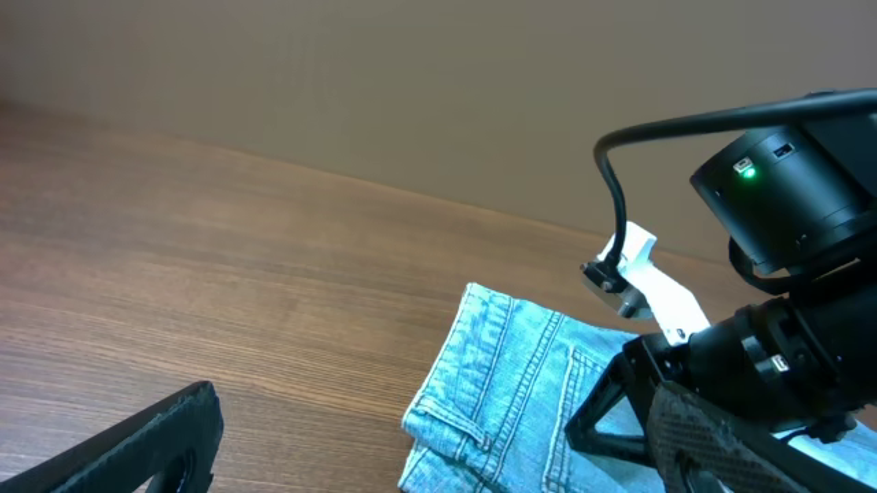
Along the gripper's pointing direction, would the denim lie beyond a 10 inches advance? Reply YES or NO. NO
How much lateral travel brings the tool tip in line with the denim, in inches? 2.5 inches to the right
